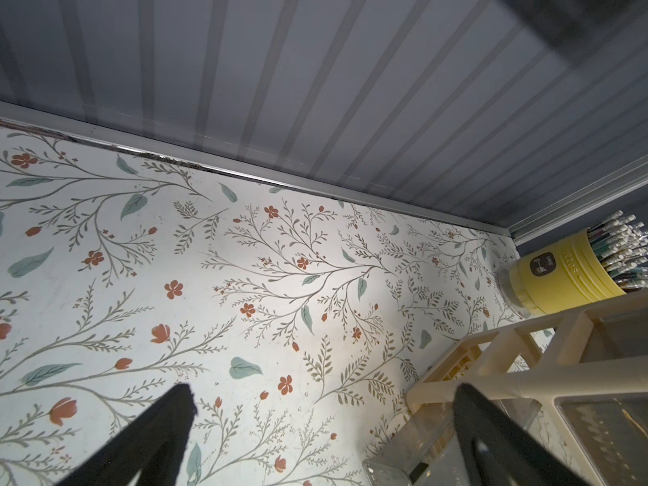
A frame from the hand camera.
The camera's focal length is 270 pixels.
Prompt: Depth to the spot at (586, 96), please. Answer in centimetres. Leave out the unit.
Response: 37.6

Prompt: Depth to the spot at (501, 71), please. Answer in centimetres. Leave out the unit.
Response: 32.6

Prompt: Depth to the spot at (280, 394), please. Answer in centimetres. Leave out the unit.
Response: 26.8

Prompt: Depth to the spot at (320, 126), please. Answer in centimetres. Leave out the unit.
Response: 36.1

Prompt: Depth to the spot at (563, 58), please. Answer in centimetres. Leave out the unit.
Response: 32.3

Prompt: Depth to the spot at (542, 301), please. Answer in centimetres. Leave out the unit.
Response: 47.4

